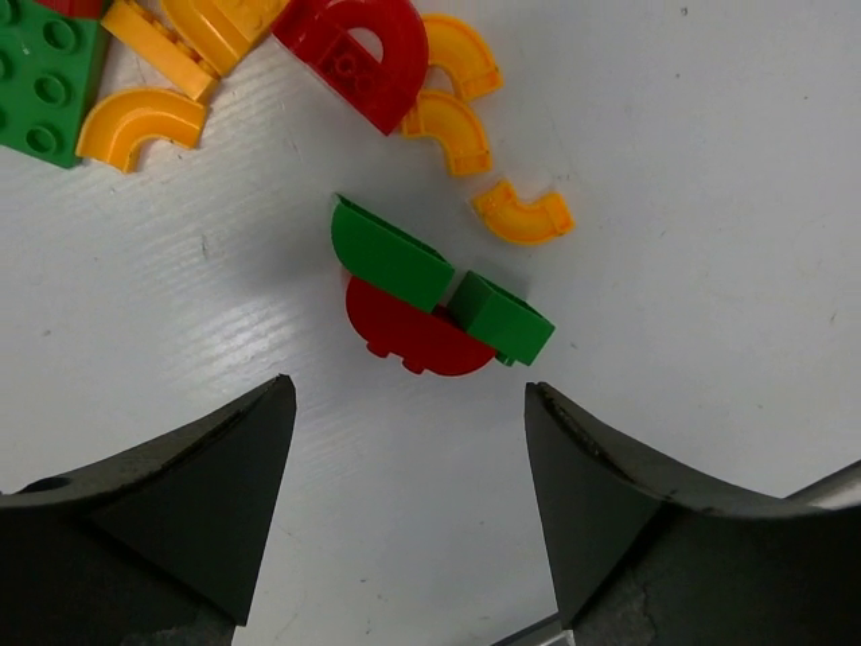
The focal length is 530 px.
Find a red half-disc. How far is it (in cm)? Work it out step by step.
Pixel: (417, 337)
Edges: (345, 311), (489, 361)
Apparent span = √((489 − 345)² + (361 − 311)²) = 152 px
Actual span ≈ 5.9 cm
Distance = focal length × actual span / apparent span = 530 × 5.9 / 152 = 20.6 cm
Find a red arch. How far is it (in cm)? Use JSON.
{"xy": [357, 54], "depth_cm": 16.9}
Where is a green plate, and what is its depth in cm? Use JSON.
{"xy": [47, 81], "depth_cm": 15.7}
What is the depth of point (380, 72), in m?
0.172
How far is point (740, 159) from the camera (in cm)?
22.9
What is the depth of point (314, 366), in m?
0.222
